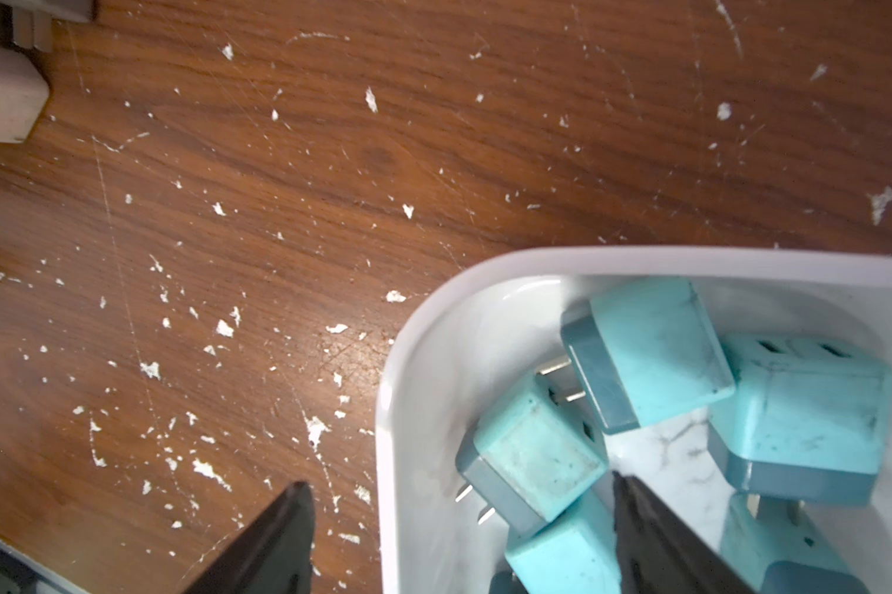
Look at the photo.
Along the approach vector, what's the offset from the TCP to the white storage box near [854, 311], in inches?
2.2 inches
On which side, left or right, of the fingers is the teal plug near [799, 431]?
right
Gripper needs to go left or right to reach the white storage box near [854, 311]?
right
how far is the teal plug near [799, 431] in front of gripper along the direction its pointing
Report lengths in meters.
0.029 meters
